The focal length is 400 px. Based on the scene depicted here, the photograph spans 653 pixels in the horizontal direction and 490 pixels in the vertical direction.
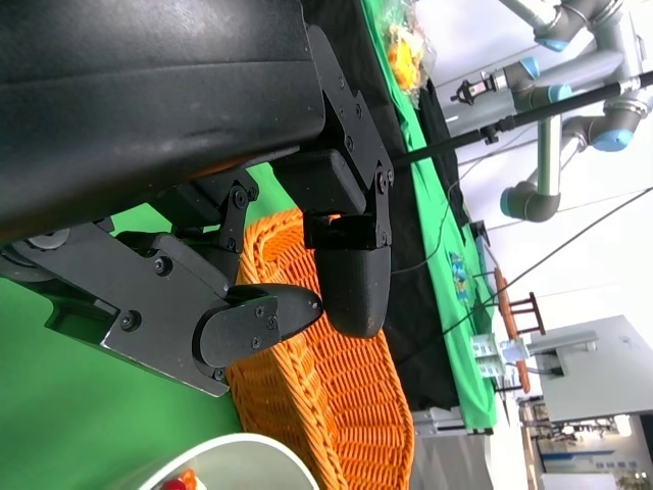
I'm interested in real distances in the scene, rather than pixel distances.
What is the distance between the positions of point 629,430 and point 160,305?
232.77 inches

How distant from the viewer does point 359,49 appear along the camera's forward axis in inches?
32.69

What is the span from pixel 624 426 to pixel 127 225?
5.82m

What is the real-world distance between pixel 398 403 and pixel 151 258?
0.44 metres

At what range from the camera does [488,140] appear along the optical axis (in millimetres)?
764

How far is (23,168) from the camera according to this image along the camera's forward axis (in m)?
0.05

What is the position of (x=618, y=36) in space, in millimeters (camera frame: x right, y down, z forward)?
(976, -718, 1350)

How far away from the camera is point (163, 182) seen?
0.06m

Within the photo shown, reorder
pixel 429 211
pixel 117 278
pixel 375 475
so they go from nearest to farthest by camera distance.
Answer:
pixel 117 278 < pixel 375 475 < pixel 429 211

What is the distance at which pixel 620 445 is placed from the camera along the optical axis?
4.45 metres

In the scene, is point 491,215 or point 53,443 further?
point 491,215

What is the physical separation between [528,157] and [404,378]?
4.073ft

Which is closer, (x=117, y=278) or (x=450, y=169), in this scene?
(x=117, y=278)

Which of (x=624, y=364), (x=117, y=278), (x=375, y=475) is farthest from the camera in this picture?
(x=624, y=364)

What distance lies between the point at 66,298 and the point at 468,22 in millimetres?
1880

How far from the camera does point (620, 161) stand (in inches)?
65.74

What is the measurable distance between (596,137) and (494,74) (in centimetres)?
44.5

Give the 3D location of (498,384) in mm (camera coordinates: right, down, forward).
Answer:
(465, 390, 1121)

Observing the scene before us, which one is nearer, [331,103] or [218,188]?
[331,103]

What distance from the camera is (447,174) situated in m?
1.27

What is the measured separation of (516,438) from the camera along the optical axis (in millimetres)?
1516

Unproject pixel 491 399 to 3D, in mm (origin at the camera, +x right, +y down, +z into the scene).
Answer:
(423, 412, 1065)

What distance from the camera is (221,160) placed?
70 mm
